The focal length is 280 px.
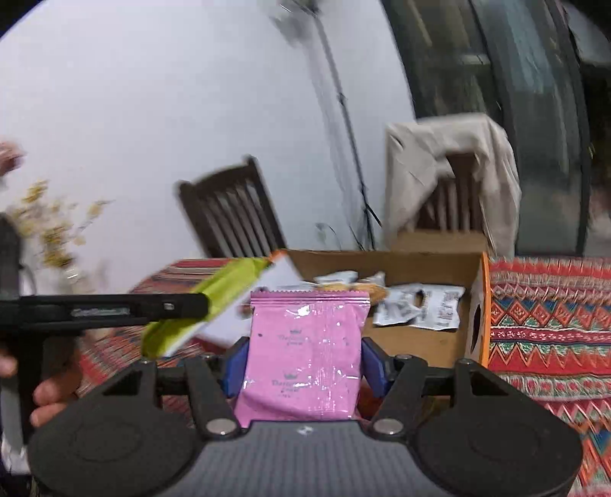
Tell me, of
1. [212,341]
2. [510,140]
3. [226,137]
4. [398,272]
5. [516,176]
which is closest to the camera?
[212,341]

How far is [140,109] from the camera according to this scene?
67.0 centimetres

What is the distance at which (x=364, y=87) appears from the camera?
4.474ft

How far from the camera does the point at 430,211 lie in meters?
1.05

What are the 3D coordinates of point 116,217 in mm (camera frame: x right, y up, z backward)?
(-539, 167, -665)

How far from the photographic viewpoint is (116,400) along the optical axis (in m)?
0.06

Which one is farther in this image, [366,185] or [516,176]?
[366,185]

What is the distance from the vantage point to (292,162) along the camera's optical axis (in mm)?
1329

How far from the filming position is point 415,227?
1.10m

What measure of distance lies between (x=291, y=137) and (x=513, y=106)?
4.522 ft

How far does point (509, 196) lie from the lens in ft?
2.66

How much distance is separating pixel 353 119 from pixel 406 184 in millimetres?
738

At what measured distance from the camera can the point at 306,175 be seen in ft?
4.71

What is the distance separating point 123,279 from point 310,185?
1.07 meters

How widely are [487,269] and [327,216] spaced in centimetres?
138.2

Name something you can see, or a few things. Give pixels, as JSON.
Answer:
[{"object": "pink packet", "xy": [306, 344]}]

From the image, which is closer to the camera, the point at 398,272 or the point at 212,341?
the point at 212,341

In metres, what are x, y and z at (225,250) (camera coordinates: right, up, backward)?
(-0.290, 0.091, -0.988)
